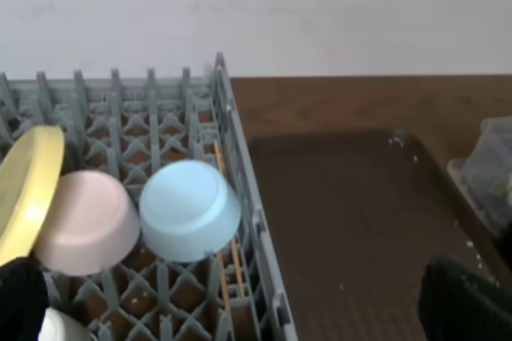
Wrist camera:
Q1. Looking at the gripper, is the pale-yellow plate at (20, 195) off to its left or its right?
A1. Left.

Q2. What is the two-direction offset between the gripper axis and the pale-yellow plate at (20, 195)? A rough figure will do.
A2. 0.18 meters to the left and 0.14 meters down.

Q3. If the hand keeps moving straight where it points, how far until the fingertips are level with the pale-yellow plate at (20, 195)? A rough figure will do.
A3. 0.24 meters.

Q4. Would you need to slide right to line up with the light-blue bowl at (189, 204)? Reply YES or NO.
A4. NO.

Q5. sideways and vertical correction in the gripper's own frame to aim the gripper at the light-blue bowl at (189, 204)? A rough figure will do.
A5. 0.04 meters to the left and 0.19 meters down.

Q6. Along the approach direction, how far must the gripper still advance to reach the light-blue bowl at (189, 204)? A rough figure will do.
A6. 0.30 meters.

